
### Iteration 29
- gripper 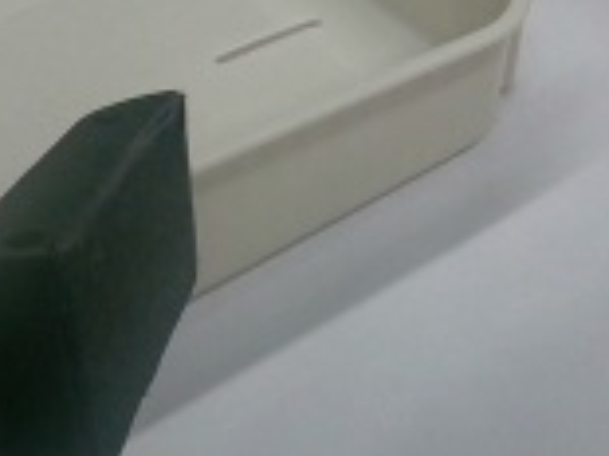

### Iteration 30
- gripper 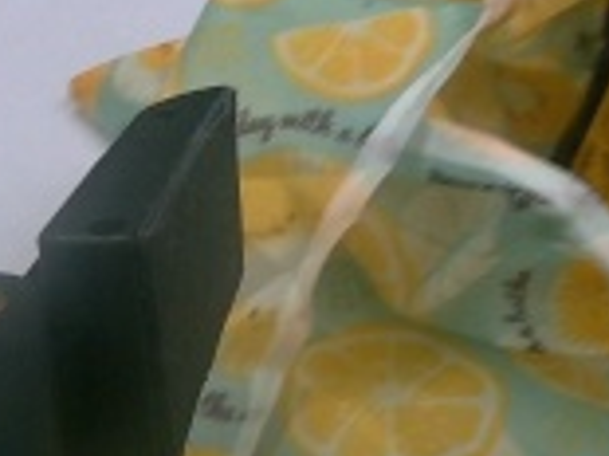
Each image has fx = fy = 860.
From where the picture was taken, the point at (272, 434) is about 19.0 cm away.
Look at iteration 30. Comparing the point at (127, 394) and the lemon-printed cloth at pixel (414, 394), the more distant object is the lemon-printed cloth at pixel (414, 394).
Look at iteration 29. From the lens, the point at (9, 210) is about 8.4 cm away.
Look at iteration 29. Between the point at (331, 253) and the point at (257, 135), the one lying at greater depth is the point at (331, 253).
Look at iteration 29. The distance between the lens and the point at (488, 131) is 22.0 cm.
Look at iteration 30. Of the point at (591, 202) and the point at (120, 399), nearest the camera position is the point at (120, 399).
